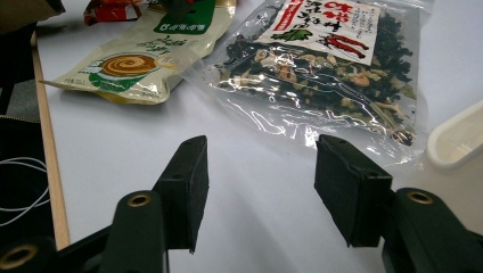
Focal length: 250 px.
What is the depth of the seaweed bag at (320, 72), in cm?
20.6
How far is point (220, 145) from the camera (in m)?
0.180
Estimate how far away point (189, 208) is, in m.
0.070
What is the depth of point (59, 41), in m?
0.298
